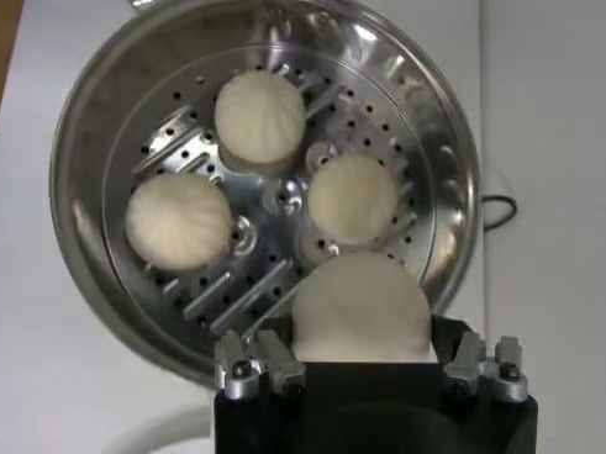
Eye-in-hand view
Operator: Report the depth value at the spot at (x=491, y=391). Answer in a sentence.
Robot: The distance between the lens and the spot at (x=491, y=391) is 5.6 in.
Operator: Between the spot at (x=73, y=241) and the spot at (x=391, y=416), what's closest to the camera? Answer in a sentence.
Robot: Looking at the spot at (x=73, y=241) and the spot at (x=391, y=416), what sits nearer the lens is the spot at (x=391, y=416).
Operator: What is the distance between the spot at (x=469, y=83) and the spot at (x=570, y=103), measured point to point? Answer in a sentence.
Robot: The Euclidean distance from the spot at (x=469, y=83) to the spot at (x=570, y=103) measures 6.5 in.
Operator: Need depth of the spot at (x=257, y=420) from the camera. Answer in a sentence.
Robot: The depth at the spot at (x=257, y=420) is 5.3 in.
